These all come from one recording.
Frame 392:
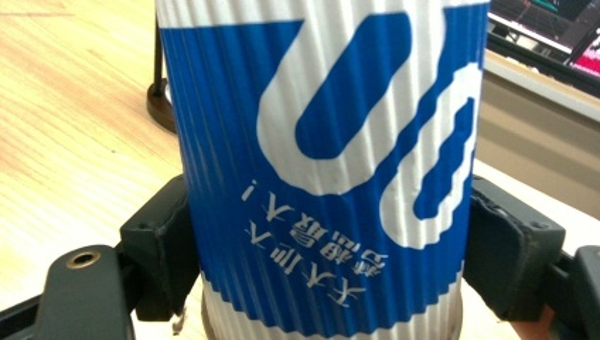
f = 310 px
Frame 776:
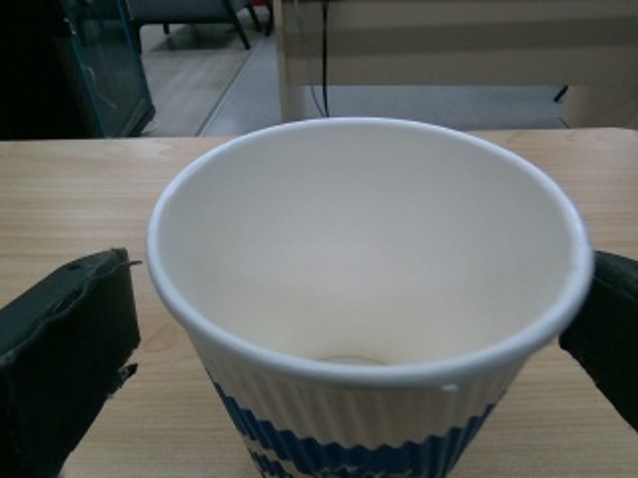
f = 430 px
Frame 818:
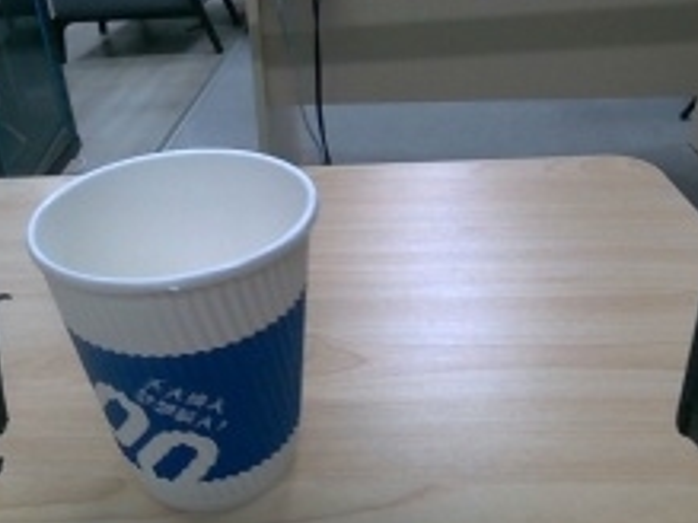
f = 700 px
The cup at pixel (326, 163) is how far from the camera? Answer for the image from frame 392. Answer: 48 mm.
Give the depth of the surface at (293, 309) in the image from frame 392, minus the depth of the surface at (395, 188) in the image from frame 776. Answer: -56 mm.
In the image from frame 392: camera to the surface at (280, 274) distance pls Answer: 57 mm.
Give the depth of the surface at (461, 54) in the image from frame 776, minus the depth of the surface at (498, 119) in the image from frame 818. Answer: -1007 mm.
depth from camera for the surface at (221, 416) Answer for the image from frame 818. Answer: 184 mm.
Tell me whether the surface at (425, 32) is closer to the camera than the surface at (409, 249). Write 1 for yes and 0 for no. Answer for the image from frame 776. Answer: 0
